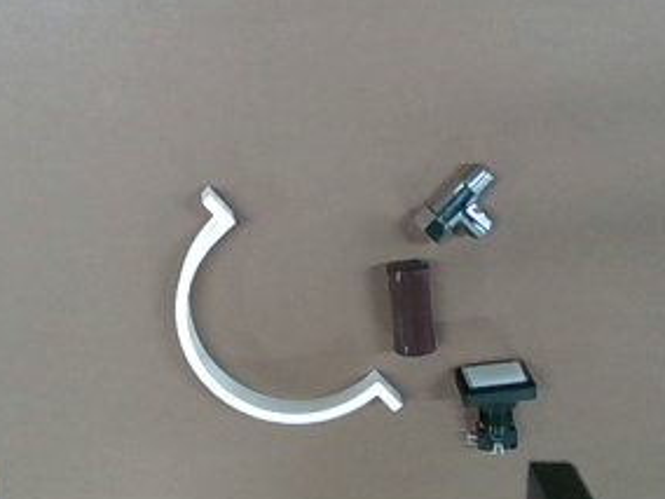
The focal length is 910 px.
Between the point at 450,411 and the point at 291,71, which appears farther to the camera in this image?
the point at 450,411

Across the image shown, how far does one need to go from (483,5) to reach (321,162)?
0.491 feet

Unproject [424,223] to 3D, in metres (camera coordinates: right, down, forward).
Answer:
(0.062, -0.018, 0.613)

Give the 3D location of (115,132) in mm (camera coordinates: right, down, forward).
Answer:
(-144, -78, 597)

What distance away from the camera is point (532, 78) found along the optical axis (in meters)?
0.61

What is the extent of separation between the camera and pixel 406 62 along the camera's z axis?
598 millimetres

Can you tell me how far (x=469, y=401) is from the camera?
63.3 cm

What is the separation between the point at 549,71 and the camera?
1.989 feet

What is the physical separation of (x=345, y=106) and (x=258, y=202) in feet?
0.29

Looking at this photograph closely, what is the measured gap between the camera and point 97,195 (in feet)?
1.99

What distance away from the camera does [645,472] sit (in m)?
0.69

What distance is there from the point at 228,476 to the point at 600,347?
0.925 feet

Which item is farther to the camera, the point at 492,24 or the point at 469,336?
the point at 469,336

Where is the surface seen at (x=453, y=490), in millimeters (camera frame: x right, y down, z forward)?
(88, 174, 680)

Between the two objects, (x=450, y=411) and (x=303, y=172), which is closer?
(x=303, y=172)

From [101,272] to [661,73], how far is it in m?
0.41

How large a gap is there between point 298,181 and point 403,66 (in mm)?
104

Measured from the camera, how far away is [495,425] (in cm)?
64.9

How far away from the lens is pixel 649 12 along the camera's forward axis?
1.970ft

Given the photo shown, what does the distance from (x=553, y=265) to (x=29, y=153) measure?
367 millimetres

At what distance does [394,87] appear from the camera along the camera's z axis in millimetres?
602
